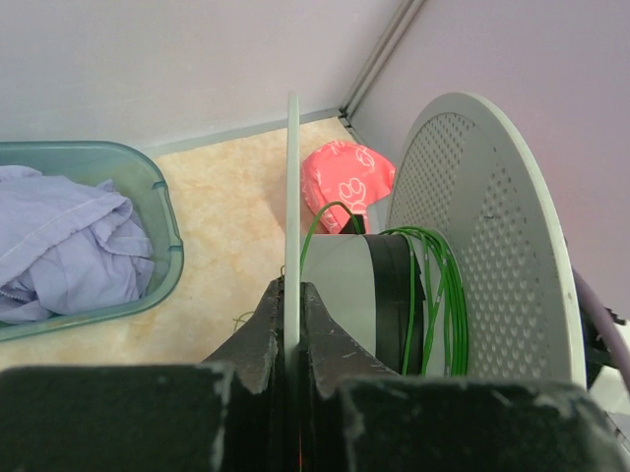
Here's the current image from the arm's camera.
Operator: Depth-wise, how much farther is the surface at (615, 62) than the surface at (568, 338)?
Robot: 507 mm
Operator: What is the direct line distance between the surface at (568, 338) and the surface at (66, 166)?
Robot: 610 mm
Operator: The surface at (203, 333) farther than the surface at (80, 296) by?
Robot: 79 mm
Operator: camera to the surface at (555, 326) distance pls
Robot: 100 mm
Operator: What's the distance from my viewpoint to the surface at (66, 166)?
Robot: 551 mm
